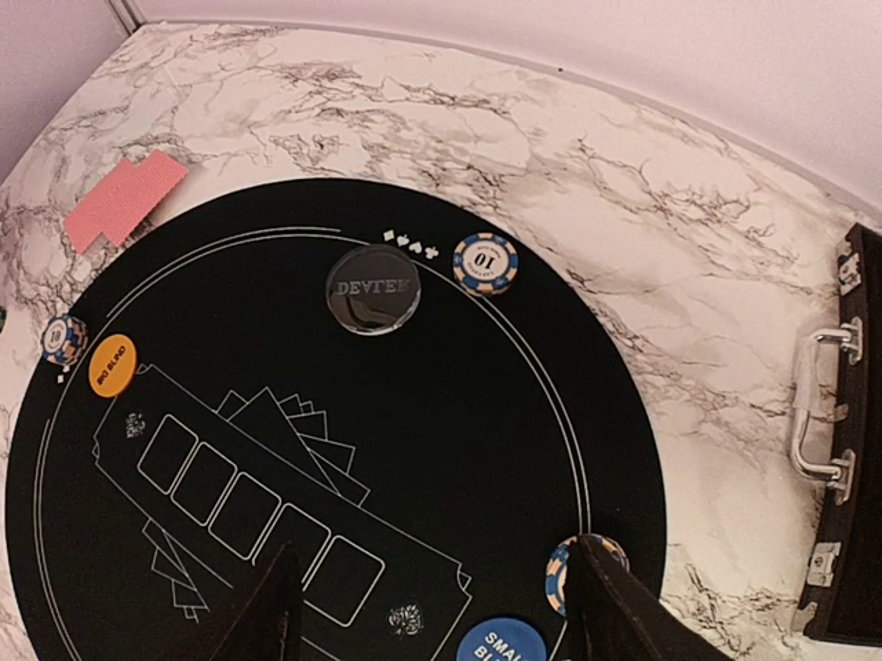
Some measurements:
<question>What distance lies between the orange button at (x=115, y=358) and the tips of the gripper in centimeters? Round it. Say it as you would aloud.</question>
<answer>thirty-one centimetres</answer>
